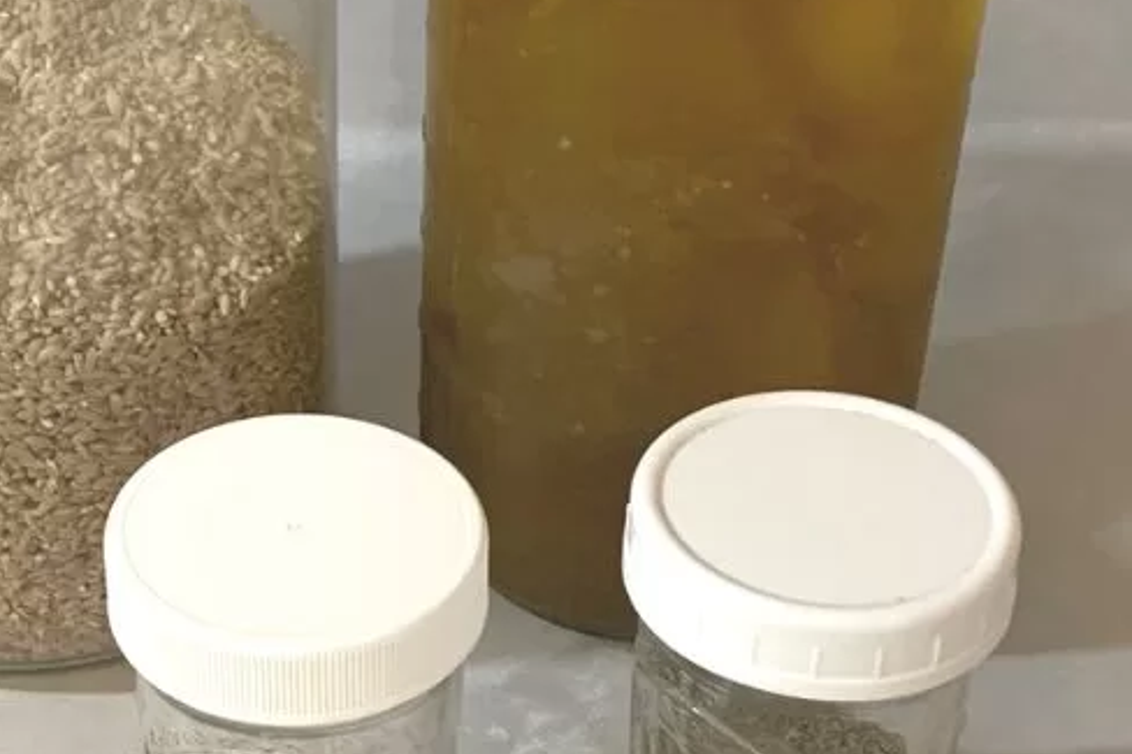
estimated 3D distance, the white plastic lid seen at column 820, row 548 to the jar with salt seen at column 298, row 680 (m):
0.10
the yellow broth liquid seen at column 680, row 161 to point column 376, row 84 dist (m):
0.18
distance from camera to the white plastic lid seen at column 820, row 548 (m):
0.61
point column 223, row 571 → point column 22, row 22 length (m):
0.13
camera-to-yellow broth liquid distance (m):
0.65
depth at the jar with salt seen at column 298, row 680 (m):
0.60
